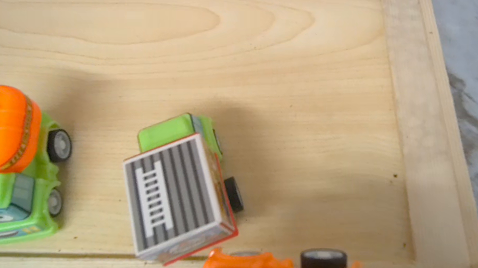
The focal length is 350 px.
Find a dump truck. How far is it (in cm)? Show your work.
Location: (3, 144)
Edge pixels: (0, 85), (11, 242)
Size in the image = √((11 - 0)² + (242 - 85)²) = 157 px
Actual size ≈ 5.5 cm
Depth = focal length · actual size / size in the image = 350 · 5.5 / 157 = 12.3 cm
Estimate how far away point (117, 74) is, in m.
0.168
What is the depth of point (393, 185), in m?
0.142
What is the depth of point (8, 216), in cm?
12.0
